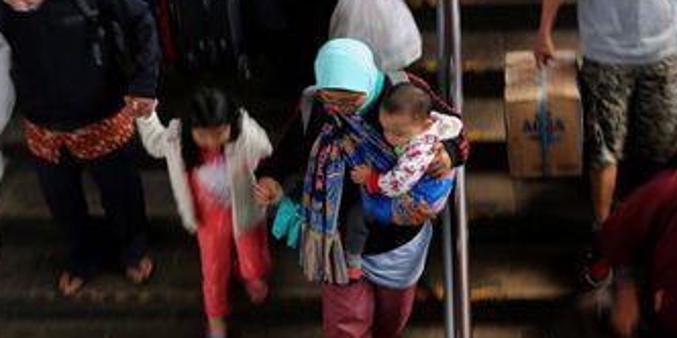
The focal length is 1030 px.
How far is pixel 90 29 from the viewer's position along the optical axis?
348cm

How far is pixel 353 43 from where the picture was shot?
10.2 feet

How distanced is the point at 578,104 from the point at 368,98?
1.26 metres

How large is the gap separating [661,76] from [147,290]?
221 cm

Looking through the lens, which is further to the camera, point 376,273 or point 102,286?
point 102,286

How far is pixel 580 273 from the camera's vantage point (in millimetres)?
4234

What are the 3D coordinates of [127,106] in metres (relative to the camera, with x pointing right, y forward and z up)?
(-0.77, 3.75, 0.23)

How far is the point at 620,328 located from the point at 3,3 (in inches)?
88.6

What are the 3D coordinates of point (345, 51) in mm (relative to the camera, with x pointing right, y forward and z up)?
(21, 3023, 348)

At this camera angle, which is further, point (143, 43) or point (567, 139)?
point (567, 139)

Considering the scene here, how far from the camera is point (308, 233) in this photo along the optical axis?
3366mm

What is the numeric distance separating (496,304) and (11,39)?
2.15 metres

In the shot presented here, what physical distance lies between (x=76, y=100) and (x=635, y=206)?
6.35 feet

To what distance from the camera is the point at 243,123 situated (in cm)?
350

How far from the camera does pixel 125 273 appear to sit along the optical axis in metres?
4.37

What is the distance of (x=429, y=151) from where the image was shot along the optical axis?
308cm

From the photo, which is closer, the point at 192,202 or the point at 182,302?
the point at 192,202

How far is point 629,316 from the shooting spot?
9.98ft

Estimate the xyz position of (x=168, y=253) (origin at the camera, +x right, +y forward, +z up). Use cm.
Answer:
(-74, 445, -36)

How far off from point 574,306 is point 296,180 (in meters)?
1.01

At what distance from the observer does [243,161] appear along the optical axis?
350cm
